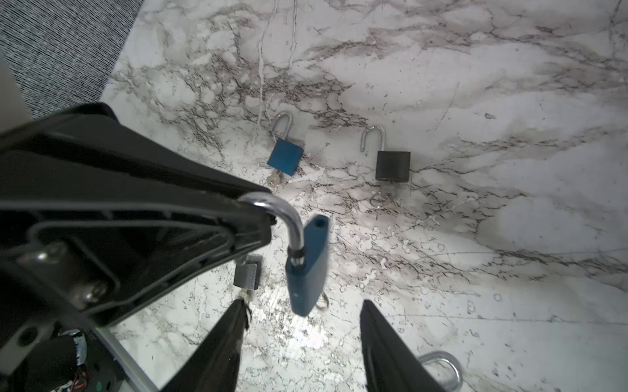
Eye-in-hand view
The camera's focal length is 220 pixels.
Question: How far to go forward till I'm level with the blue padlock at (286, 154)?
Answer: Measured along the approach axis, the fingertips are short of the blue padlock at (286, 154) by 0.193 m.

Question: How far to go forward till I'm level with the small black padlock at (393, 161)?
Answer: Measured along the approach axis, the fingertips are short of the small black padlock at (393, 161) by 0.150 m.

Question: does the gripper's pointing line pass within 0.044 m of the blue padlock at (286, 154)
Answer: Yes

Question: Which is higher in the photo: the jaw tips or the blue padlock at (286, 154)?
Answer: The blue padlock at (286, 154) is higher in the photo.

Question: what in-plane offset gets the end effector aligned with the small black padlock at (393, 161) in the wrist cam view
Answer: The in-plane displacement between the gripper axis and the small black padlock at (393, 161) amounts to 0.093 m right and 0.010 m up.

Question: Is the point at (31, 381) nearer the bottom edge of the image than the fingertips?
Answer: Yes.

